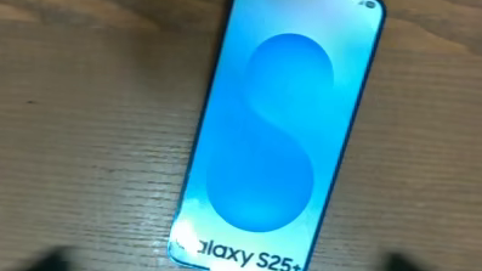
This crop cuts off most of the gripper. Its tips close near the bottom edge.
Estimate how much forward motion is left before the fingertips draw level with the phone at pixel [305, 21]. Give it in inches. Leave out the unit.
4.8
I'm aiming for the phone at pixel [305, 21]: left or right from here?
right
